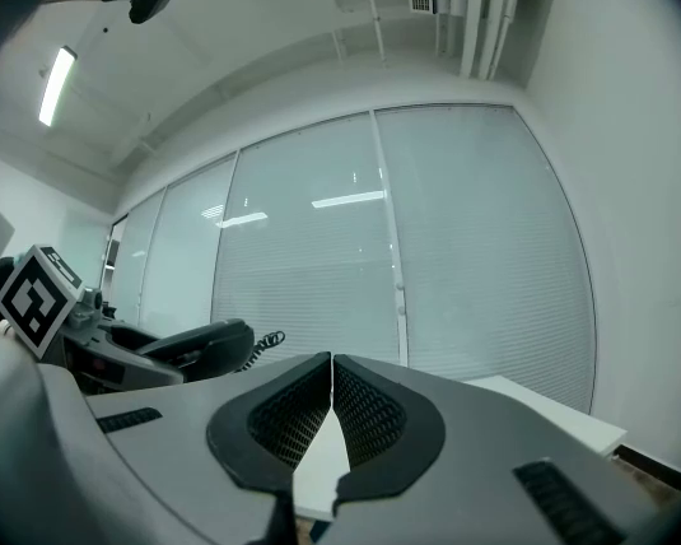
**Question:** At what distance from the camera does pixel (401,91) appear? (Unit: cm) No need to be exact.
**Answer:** 104 centimeters

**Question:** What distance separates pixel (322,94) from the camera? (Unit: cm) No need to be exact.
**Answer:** 121 centimeters

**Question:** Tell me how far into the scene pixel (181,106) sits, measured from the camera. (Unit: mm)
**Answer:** 1407 millimeters

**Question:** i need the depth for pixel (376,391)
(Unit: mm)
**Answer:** 67 millimeters

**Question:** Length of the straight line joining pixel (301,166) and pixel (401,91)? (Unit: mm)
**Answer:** 978 millimeters

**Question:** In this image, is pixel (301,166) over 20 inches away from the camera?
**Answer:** Yes

